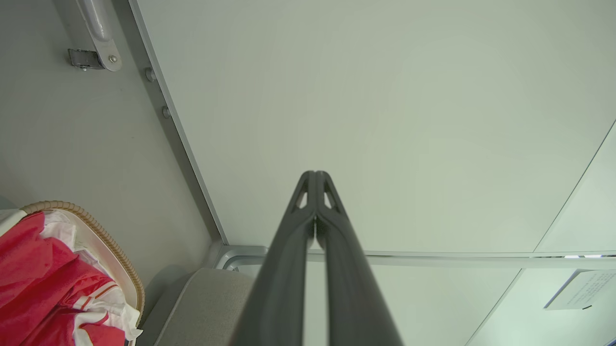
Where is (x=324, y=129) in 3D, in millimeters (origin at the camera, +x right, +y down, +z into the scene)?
(42, -94, 635)

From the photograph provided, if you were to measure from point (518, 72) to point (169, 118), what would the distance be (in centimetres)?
93.7

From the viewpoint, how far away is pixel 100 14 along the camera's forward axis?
1.340ft

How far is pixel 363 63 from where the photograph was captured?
1.752ft

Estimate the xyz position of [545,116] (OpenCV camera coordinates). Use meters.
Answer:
(0.573, -0.117, 0.539)

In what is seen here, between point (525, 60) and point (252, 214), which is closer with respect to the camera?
point (525, 60)

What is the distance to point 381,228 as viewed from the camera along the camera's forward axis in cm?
81.9

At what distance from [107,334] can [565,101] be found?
1.00 metres

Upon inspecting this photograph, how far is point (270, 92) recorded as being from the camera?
1.936ft

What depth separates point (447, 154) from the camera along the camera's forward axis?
628 millimetres

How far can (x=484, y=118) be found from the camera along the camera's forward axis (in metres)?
0.56

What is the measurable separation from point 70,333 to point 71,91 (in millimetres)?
438

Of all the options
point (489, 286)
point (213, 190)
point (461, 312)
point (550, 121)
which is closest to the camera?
point (550, 121)

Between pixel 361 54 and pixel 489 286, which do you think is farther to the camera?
pixel 489 286

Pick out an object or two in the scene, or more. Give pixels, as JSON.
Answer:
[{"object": "clothing", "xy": [44, 283]}]

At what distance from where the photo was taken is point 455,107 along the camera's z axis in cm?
55.9

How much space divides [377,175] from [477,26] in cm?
41.9

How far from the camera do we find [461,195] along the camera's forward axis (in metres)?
0.70
